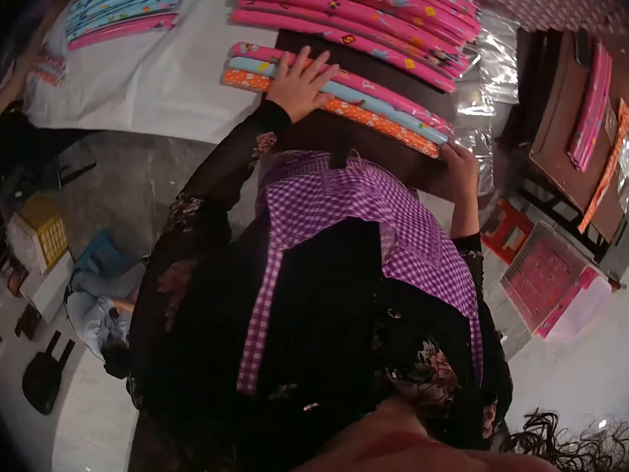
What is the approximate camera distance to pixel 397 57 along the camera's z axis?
358mm

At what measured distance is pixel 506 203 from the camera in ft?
4.27

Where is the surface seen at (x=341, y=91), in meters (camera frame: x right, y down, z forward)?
(0.045, -0.268, 0.400)

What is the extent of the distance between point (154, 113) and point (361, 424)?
24.68 inches

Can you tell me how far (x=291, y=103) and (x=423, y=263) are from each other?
0.34 meters

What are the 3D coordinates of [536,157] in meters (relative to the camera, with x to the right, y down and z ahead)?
(0.514, -0.188, 0.379)

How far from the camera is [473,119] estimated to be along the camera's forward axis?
429 mm

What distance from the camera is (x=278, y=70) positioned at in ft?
1.22

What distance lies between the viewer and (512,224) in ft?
4.45

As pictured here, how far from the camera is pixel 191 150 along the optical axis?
3.935ft

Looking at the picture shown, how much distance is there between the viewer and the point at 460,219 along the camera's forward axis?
41.8 cm

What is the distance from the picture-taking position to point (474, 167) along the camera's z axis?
1.327ft

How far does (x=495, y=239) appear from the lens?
138.4 cm

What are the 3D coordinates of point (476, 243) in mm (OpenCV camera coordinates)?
(308, 13, 398)

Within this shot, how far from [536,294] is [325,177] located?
4.191ft
